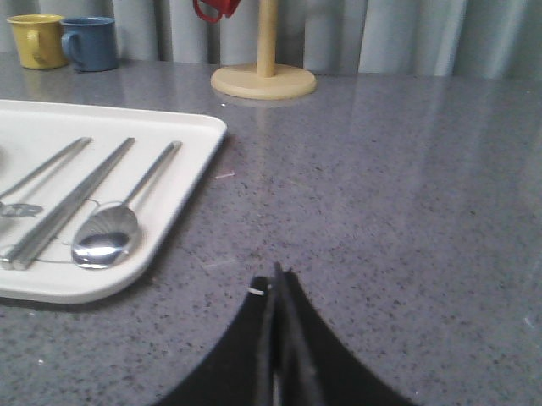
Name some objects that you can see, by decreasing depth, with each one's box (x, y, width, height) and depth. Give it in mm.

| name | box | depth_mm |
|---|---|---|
| blue mug | [60, 17, 59, 55] | 599 |
| yellow mug | [8, 14, 61, 55] | 591 |
| white tray | [0, 100, 226, 204] | 410 |
| metal spoon | [0, 137, 92, 80] | 293 |
| metal spoon | [71, 141, 110, 128] | 256 |

